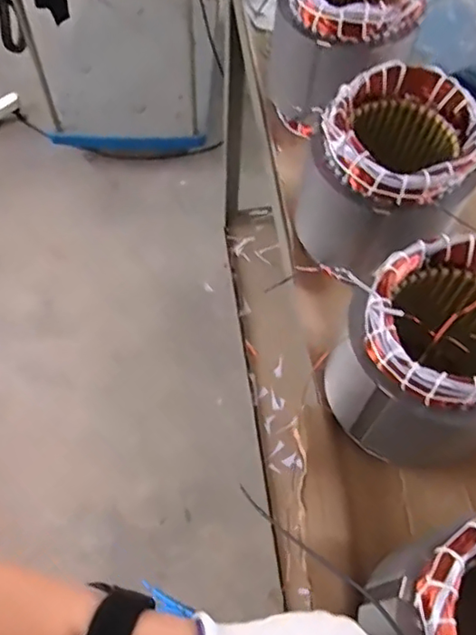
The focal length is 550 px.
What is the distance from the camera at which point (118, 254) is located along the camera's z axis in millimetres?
1760

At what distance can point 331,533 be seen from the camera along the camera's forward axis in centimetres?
44.5

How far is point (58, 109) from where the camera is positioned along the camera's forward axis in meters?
1.807

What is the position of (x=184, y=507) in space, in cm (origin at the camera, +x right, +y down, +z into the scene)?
(-13.4, 47.4, 131.2)

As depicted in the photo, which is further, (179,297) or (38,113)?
(38,113)

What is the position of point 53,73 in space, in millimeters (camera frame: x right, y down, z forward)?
(-606, -783, 1869)

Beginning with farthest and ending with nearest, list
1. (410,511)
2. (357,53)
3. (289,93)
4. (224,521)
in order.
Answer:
1. (224,521)
2. (289,93)
3. (357,53)
4. (410,511)

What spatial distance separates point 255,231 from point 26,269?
742mm

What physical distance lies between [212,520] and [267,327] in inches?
18.92

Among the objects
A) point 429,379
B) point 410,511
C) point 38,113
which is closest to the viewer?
point 429,379

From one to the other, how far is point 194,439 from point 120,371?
0.314m

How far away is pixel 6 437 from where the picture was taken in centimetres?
148.7

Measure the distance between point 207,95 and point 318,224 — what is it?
4.628 feet

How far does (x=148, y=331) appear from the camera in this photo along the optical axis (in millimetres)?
1632

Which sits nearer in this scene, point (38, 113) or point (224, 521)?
point (224, 521)

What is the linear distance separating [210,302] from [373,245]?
43.71 inches

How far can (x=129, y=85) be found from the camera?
6.187 ft

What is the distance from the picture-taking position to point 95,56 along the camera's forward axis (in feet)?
6.218

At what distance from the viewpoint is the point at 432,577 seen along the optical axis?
31.7cm

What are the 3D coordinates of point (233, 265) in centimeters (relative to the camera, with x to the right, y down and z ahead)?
(-1.7, -12.7, 144.7)

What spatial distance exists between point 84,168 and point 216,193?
1.540 ft

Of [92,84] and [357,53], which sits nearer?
[357,53]

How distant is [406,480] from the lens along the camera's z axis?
49.9cm
